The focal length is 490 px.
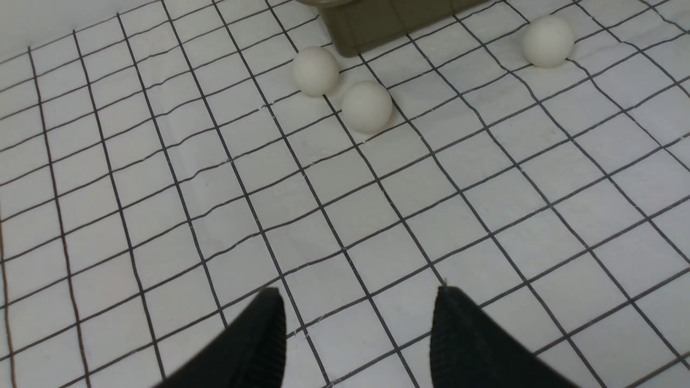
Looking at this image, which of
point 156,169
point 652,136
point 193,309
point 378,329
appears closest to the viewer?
point 378,329

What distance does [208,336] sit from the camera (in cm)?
33.1

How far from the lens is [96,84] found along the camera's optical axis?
467mm

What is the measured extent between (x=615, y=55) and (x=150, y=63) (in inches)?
16.47

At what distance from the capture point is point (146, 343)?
334mm

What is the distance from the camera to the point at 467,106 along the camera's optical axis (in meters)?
0.400

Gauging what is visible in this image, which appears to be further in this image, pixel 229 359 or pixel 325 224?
pixel 325 224

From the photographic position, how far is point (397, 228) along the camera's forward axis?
354 millimetres

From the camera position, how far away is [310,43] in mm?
460

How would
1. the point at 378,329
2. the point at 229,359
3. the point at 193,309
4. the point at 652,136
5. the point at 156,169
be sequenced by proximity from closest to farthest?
the point at 229,359 < the point at 378,329 < the point at 193,309 < the point at 652,136 < the point at 156,169

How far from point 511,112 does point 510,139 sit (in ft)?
0.088

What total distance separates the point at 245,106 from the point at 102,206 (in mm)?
143

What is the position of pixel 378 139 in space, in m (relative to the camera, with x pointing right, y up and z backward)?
(0.025, 0.050, -0.395)

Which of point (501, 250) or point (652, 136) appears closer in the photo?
point (501, 250)

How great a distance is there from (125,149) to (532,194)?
13.21 inches

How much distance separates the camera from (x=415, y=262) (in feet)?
1.115

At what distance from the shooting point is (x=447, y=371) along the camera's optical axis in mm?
102

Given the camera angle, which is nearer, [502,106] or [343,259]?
[343,259]

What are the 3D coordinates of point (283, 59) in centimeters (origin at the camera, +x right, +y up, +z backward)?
(-5.9, 13.2, -45.4)

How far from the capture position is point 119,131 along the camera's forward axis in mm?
435

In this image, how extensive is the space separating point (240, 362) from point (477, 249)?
0.279 metres

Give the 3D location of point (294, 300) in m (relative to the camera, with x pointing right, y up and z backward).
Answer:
(-0.036, -0.069, -0.335)

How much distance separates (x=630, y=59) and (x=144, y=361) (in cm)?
43.9
